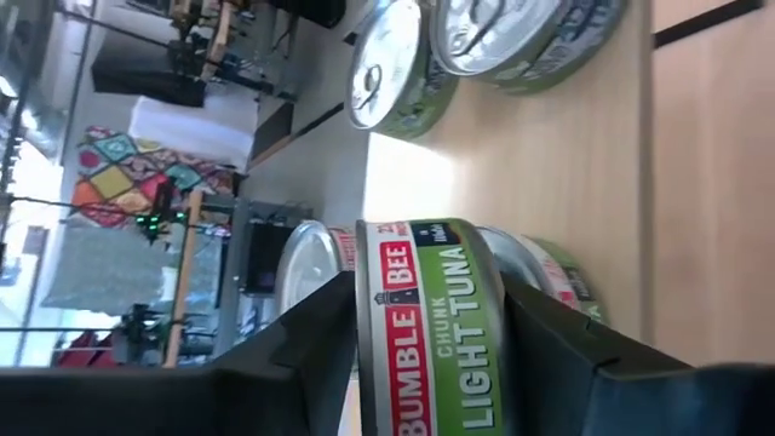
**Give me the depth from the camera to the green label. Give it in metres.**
0.078 m

